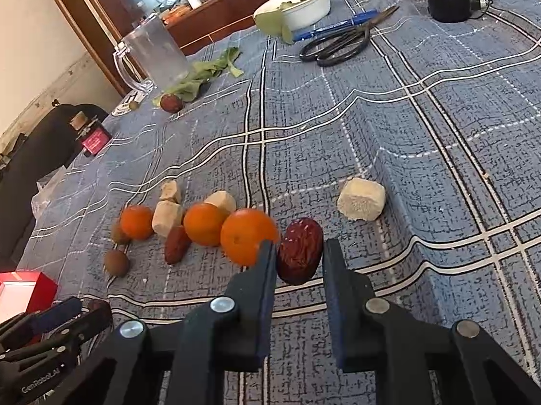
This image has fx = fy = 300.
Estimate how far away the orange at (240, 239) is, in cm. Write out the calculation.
Physical size ≈ 3.5 cm
Endpoints: (225, 254), (268, 215)
Apparent size = √((268 − 225)² + (254 − 215)²) = 58 px
Depth = focal length × physical size / apparent size = 300 × 3.5 / 58 = 18.1 cm
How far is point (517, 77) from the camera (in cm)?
19.0
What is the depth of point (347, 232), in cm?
17.0
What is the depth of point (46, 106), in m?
1.15
